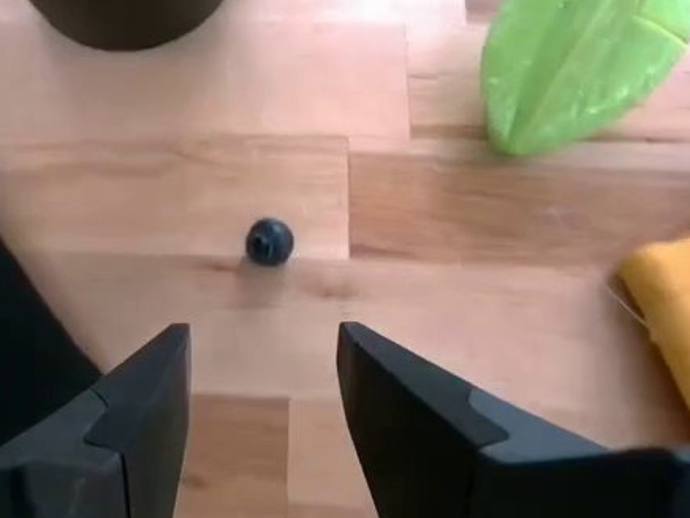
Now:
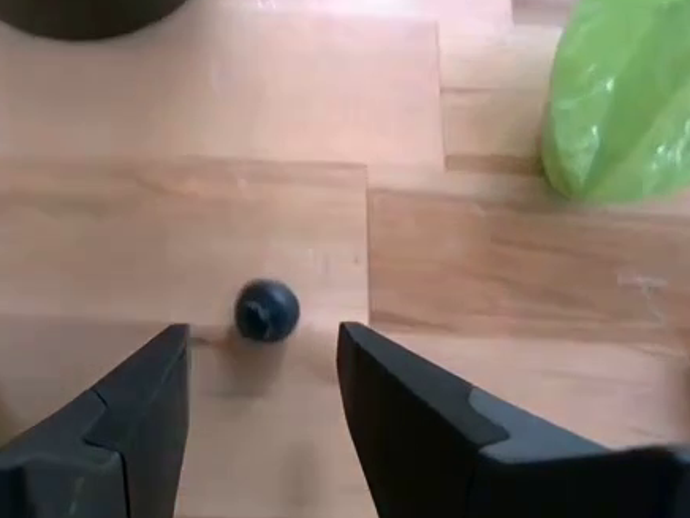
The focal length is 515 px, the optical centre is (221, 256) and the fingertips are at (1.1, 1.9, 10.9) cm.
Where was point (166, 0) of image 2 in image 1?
[194, 17]
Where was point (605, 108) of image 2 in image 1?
[520, 83]
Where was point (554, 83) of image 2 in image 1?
[484, 66]
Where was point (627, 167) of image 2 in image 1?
[536, 126]
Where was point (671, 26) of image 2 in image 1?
[565, 18]
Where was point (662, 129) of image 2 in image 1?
[558, 95]
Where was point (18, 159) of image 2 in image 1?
[87, 139]
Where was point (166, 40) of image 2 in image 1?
[194, 48]
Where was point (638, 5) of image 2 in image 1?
[543, 4]
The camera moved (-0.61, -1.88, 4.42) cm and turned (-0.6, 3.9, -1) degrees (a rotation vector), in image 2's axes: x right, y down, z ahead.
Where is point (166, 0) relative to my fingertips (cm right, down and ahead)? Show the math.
Match in image 1: (194, 17)
Lens distortion: small
With the camera's turn undone = (194, 17) rotated by (0.6, -3.9, 1) degrees = (163, 8)
Disparity in y = 8 − 0 = 8 px, too small to triangulate
Depth by eye ≈ 13.9 cm
Right of the camera = (x − centre x) × depth / focal length = (166 − 221) × 13.9 / 515 = -1.5 cm
Down from the camera = (y − centre y) × depth / focal length = (0 − 256) × 13.9 / 515 = -6.9 cm
Offset = (right, down, depth) − fingertips = (-1.5, -6.9, 13.9) − (1.1, 1.9, 10.9) = (-2.6, -8.8, 3.0) cm
Between the fingers? no
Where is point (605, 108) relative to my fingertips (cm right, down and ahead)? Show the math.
Match in image 1: (520, 83)
Lens distortion: small
With the camera's turn undone = (520, 83) rotated by (0.6, -3.9, 1) degrees = (479, 88)
Disparity in x = 479 − 605 = -126 px
Pixels from centre = 479 − 221 = 258 px
Depth = (focal length × move right − pixels from centre × move ahead) / disparity = (515 × (-0.61) − 258 × 4.42) / (-126) = (-314.15 − 1140.36) / (-126) = -1454.51 / (-126) = 11.5 cm
Right of the camera = (x − centre x) × depth / focal length = (605 − 221) × 11.5 / 515 = 8.6 cm
Down from the camera = (y − centre y) × depth / focal length = (108 − 256) × 11.5 / 515 = -3.3 cm
Offset = (right, down, depth) − fingertips = (8.6, -3.3, 11.5) − (1.1, 1.9, 10.9) = (7.5, -5.2, 0.6) cm
Between the fingers? no
